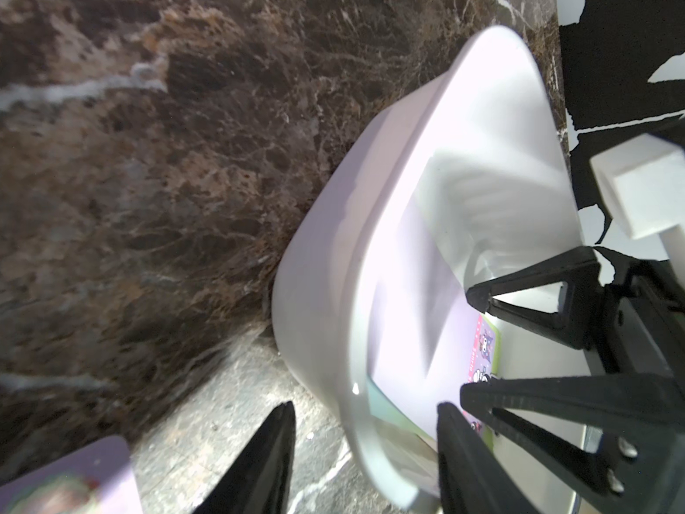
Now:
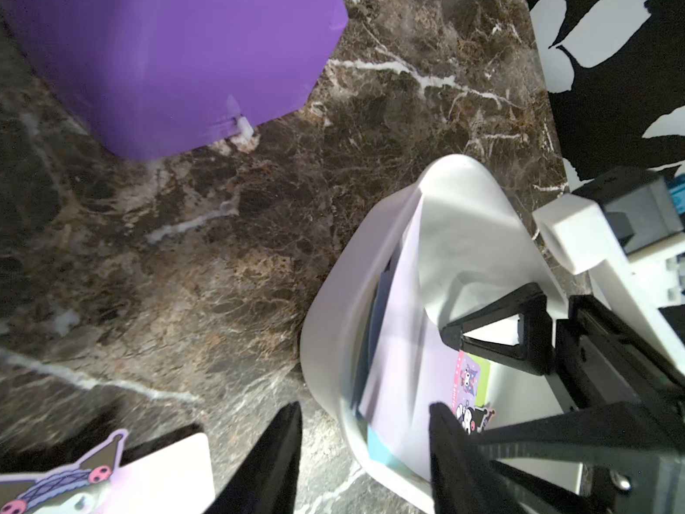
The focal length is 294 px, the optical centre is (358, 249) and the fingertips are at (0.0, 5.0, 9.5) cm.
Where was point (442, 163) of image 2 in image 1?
[487, 38]
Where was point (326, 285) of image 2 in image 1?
[312, 215]
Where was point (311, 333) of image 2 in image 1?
[289, 285]
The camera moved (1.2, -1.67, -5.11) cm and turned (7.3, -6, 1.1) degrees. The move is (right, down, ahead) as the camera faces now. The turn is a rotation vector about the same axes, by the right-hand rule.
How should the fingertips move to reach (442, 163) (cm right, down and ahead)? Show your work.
Match in image 1: (487, 38)
Lens distortion: small
With the camera's turn undone = (487, 38) rotated by (-7.3, 6, -1.1) degrees = (510, 79)
Disparity in y = 79 - 163 = -84 px
Pixels from centre = 79 - 249 = -170 px
Depth = (focal length * move down - pixels from centre * move ahead) / disparity = (294 * (-1.67) - (-170) * (-5.11)) / (-84) = (-490.98 - 868.7) / (-84) = -1359.68 / (-84) = 16.2 cm
Right of the camera: about 4.6 cm
Down from the camera: about -4.5 cm
From the fingertips = (right, down, depth) - fingertips = (4.6, -4.5, 16.2) - (0.0, 5.0, 9.5) = (4.6, -9.5, 6.7) cm
Is that point where the fingertips would close? no
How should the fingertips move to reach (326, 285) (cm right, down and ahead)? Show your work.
Match in image 1: (312, 215)
Lens distortion: small, but non-square pixels can throw off triangulation
Depth by eye: about 16.9 cm
Right of the camera: about -1.8 cm
Down from the camera: about 1.9 cm
From the fingertips = (right, down, depth) - fingertips = (-1.8, 1.9, 16.9) - (0.0, 5.0, 9.5) = (-1.8, -3.1, 7.4) cm
Is that point where the fingertips would close? no
